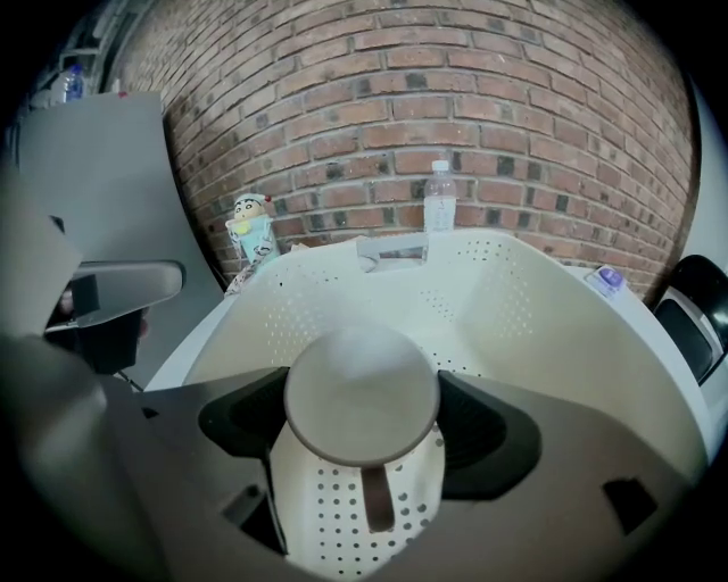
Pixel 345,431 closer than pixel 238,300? Yes
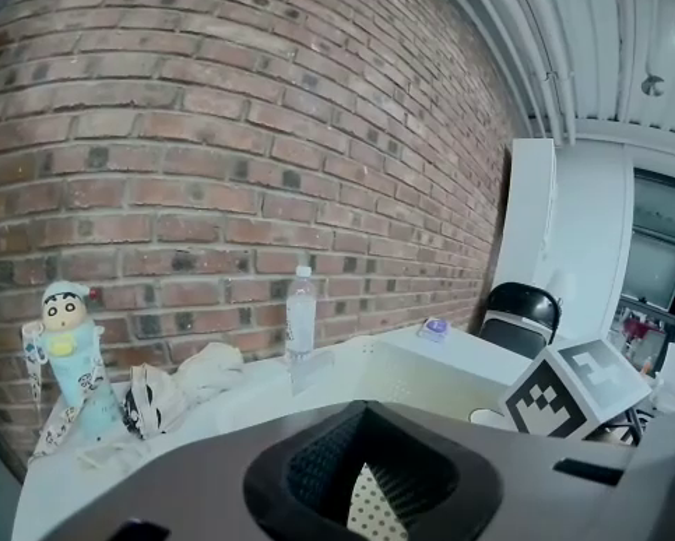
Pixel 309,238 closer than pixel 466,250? Yes
